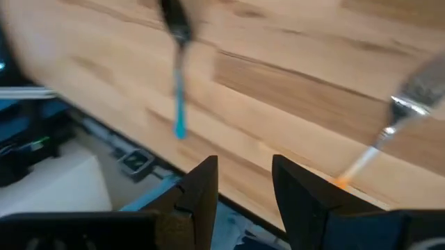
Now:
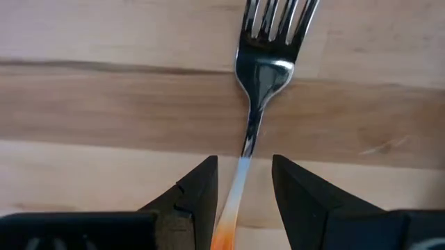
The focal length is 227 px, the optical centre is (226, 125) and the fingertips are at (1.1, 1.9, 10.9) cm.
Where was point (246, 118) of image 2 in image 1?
[383, 128]
